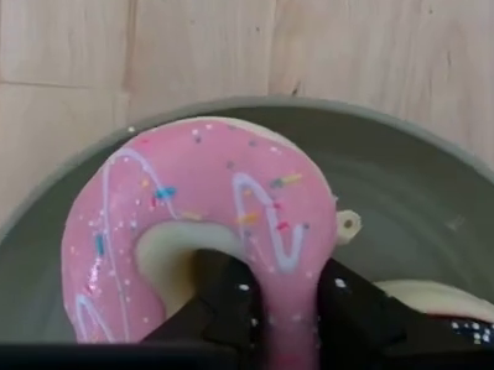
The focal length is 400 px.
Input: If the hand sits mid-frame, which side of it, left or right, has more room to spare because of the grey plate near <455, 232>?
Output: left
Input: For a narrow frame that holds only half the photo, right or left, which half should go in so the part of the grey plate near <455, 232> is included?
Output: right
